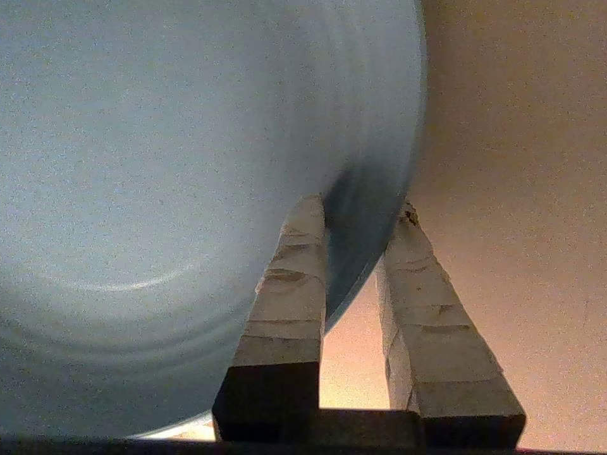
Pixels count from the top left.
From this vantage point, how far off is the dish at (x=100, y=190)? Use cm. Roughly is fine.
16 cm

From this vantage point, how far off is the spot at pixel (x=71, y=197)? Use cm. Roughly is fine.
16 cm

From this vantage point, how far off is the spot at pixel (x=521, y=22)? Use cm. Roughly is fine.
12 cm

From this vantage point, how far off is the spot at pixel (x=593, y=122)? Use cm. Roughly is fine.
12 cm

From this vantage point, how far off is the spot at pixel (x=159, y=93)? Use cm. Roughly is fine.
15 cm

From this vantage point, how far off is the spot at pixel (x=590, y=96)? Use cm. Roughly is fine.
12 cm

